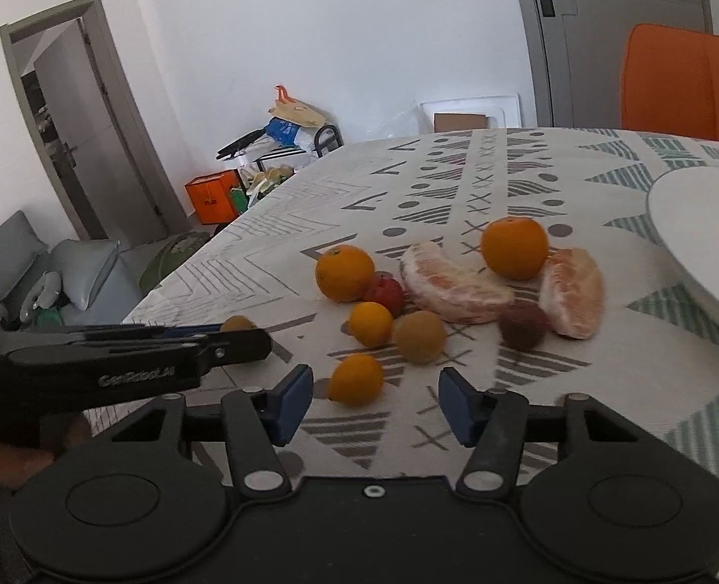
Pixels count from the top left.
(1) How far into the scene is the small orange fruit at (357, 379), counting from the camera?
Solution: 17.1 centimeters.
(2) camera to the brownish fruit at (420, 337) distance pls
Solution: 18.0 centimeters.
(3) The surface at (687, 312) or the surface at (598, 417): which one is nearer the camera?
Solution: The surface at (598, 417).
